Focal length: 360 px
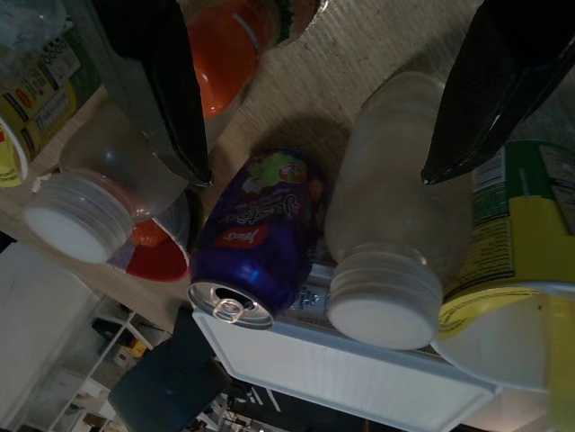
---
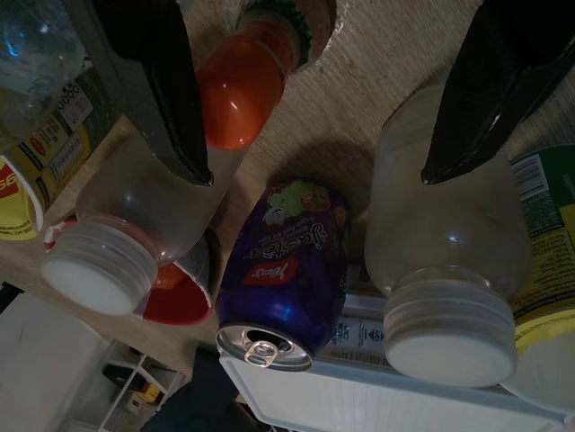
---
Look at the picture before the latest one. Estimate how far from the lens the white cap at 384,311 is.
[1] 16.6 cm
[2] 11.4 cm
[2]
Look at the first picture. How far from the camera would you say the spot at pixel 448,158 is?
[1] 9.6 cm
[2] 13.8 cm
[1]
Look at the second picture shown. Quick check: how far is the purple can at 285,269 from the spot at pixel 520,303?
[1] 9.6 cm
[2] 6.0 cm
[1]
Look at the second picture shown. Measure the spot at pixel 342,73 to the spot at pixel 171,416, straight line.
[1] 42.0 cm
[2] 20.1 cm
[1]
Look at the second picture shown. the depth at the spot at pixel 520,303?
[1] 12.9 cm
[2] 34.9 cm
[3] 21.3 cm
[1]
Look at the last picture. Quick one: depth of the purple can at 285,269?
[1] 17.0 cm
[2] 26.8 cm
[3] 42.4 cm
[1]
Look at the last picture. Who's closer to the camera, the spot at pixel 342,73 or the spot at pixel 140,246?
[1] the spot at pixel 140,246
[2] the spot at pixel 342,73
[1]
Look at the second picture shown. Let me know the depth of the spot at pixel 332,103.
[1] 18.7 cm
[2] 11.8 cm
[1]
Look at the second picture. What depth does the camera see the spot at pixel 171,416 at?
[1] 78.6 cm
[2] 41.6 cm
[2]
